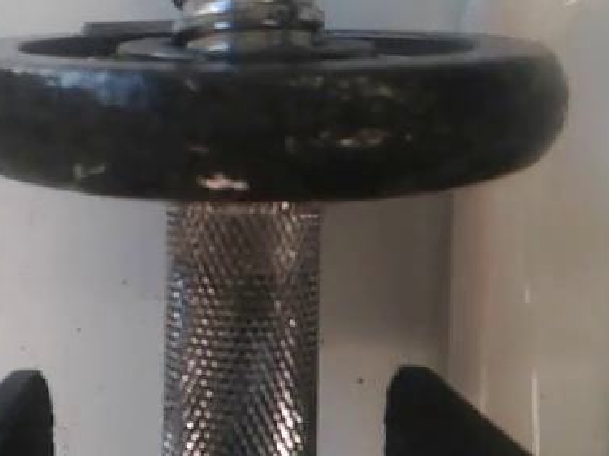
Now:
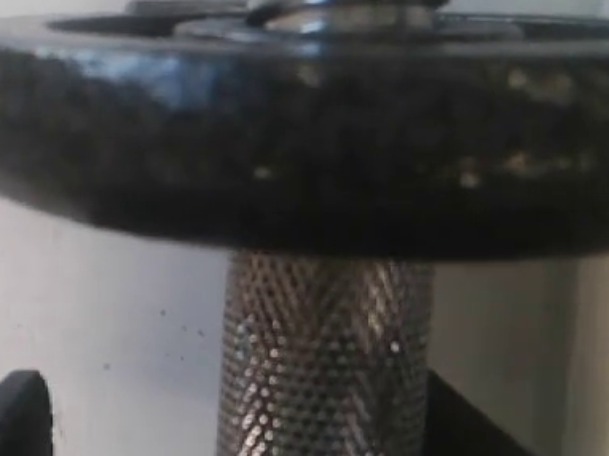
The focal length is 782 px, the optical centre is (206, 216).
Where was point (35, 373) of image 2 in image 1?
on the gripper
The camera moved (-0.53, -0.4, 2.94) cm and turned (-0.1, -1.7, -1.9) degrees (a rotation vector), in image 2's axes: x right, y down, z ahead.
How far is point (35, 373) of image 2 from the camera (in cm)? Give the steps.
In image 1: it moves with the camera, so can't triangulate
Estimated depth ~ 12.1 cm
